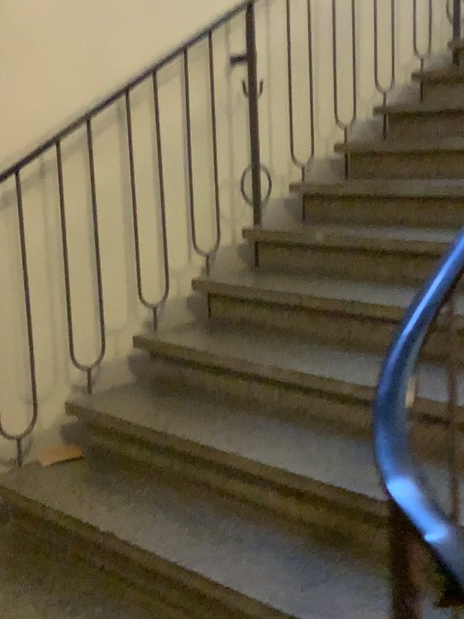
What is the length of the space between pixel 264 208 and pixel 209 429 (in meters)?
1.39

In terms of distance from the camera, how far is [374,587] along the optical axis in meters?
1.86

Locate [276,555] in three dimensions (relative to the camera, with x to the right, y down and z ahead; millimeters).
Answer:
(106, 590, 2047)

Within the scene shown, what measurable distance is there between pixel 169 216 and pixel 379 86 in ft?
4.99

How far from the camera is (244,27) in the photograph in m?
3.51

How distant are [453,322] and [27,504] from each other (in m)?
1.37

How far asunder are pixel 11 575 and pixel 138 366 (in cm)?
97

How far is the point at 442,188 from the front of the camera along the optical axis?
3.07 meters

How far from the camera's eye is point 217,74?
3436 millimetres

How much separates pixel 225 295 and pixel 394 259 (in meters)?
0.67

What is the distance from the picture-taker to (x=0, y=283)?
284 centimetres

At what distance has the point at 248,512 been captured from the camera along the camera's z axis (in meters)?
2.28

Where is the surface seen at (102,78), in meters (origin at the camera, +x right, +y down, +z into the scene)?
(-0.48, -0.85, 3.05)

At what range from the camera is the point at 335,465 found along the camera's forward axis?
219 cm

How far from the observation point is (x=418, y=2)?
171 inches

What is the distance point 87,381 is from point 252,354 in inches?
27.8

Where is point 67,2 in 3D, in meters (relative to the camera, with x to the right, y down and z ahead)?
(-0.58, -1.08, 2.89)

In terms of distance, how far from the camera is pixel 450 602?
4.84 ft
